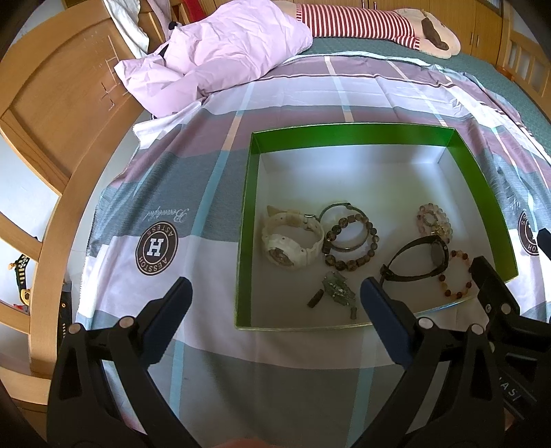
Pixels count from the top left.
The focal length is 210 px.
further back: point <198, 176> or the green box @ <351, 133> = point <198, 176>
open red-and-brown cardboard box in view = no
